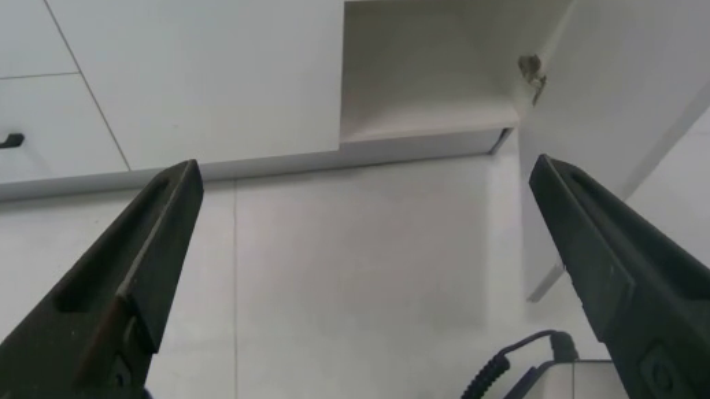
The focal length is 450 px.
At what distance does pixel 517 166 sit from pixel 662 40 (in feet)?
1.41

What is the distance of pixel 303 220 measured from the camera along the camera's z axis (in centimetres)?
88.1

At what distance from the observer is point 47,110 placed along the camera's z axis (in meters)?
0.67

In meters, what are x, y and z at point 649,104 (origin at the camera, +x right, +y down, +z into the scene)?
(0.410, -0.132, 0.636)

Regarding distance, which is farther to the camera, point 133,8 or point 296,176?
point 296,176

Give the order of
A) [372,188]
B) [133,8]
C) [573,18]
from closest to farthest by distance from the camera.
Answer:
[133,8], [573,18], [372,188]

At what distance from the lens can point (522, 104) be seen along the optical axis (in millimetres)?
912

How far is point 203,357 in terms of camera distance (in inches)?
27.73

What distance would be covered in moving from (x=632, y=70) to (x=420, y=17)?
0.61 m

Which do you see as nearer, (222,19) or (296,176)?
(222,19)

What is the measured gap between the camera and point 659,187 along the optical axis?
996 mm

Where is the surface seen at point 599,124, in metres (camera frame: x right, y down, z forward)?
(0.391, -0.121, 0.729)

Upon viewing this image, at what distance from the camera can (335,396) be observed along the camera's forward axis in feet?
2.24

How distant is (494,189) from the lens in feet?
3.15

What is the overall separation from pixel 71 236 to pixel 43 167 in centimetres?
14.8

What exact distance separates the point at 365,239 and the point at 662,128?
499 mm

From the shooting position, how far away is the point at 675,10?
0.57 metres

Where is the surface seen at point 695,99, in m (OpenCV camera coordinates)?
(0.426, -0.125, 0.573)

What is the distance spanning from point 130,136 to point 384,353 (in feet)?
1.82

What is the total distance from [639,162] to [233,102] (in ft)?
2.06

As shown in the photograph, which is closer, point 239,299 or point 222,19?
point 222,19

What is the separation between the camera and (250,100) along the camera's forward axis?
0.73m

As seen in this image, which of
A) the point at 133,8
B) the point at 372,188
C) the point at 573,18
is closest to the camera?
the point at 133,8
